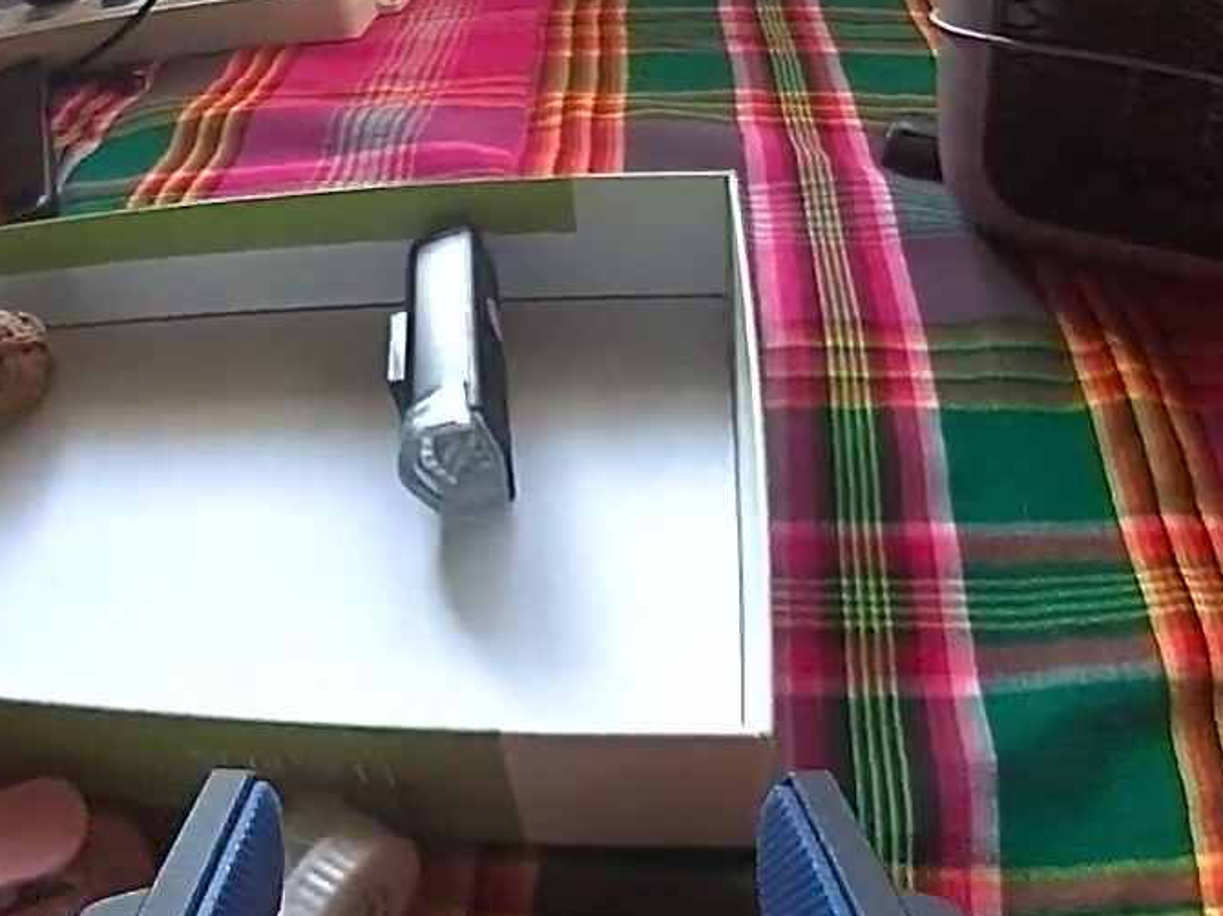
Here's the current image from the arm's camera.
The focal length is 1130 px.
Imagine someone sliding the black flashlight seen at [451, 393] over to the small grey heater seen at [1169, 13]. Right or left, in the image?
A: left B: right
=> B
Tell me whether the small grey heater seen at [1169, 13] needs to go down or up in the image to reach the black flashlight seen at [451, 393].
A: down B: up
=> A
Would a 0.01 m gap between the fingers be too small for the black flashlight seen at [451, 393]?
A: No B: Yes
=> B
